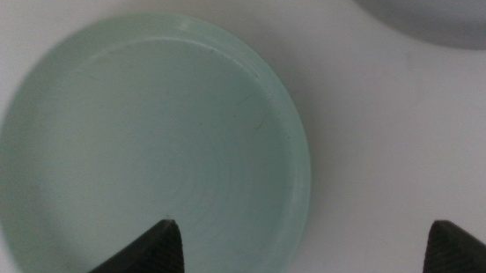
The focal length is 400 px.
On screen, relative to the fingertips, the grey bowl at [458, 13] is higher.
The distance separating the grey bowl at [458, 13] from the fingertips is 18.4 cm.
